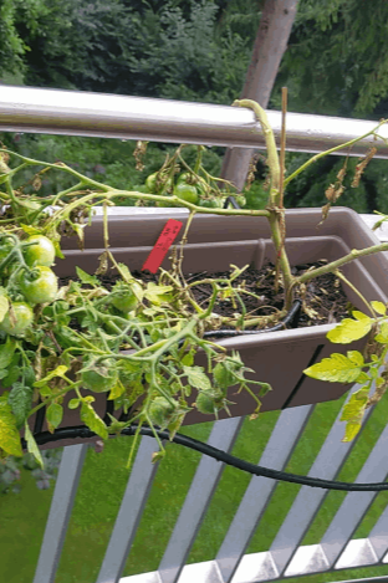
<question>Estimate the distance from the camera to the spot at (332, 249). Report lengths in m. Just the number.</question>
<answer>1.7</answer>
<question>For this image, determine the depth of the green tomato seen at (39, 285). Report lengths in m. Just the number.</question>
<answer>1.1</answer>
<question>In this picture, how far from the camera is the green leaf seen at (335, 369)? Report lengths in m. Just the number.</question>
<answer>1.2</answer>
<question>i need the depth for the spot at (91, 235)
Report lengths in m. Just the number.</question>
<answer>1.5</answer>
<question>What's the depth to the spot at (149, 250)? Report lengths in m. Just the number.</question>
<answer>1.5</answer>
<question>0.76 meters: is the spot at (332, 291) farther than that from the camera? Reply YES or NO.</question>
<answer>YES.</answer>
